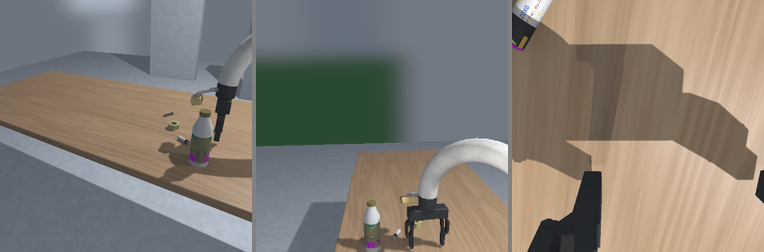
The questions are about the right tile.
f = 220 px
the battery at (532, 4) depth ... 10.2 centimeters
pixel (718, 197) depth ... 16.7 centimeters
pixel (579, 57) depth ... 12.6 centimeters
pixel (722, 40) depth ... 13.4 centimeters
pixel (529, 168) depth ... 14.3 centimeters
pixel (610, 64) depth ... 12.9 centimeters
